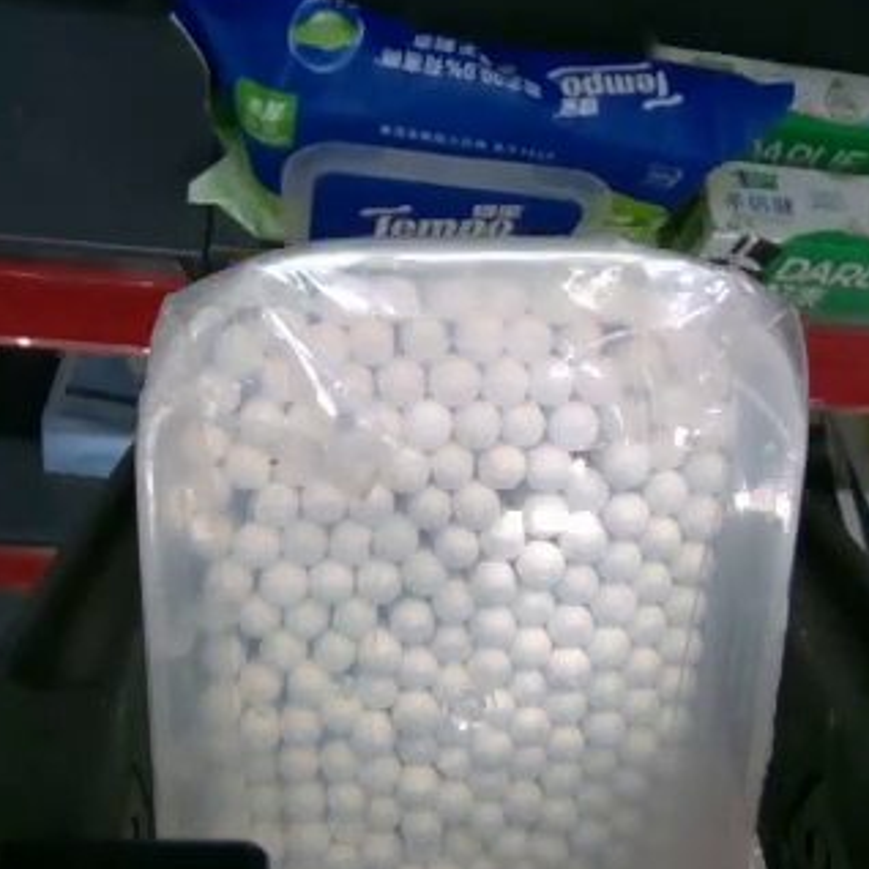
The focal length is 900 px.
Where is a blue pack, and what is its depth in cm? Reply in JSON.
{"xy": [405, 132], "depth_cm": 29.0}
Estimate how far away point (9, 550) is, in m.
0.73
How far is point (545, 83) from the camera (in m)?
0.29
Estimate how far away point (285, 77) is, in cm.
28.4
